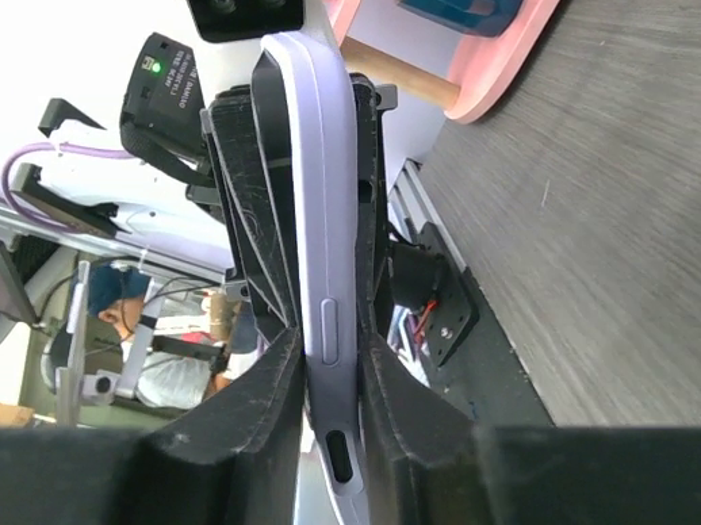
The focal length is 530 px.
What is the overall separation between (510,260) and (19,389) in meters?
4.663

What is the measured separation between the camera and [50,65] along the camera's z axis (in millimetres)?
673

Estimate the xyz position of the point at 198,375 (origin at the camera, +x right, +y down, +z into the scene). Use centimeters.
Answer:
(-43.3, 32.1, 148.5)

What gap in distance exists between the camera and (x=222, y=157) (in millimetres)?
195

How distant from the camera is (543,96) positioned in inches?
18.98

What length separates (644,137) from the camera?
34.0 centimetres

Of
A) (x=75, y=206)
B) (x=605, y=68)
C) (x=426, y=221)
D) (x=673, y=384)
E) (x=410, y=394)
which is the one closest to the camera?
(x=410, y=394)

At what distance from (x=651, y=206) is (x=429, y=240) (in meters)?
0.307

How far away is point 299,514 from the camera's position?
2.426ft

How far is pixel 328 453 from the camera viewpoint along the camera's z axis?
0.135 metres

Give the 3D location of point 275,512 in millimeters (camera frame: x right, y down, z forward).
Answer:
(-10, 34, 71)

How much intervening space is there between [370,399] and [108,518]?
2.71 inches

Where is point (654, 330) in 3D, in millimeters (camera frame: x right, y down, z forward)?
(163, 37, 284)

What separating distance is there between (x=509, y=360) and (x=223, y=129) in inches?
11.39

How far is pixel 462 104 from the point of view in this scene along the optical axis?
59.3 centimetres

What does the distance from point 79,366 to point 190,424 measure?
705 millimetres

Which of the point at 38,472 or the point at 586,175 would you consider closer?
the point at 38,472

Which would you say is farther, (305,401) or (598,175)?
(598,175)

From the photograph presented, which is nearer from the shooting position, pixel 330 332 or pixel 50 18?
pixel 330 332

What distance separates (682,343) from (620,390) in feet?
0.142

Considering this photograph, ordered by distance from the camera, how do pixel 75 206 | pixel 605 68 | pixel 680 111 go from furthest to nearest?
pixel 75 206 > pixel 605 68 > pixel 680 111

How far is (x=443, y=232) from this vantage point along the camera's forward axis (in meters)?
0.600

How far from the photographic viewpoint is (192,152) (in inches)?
11.27
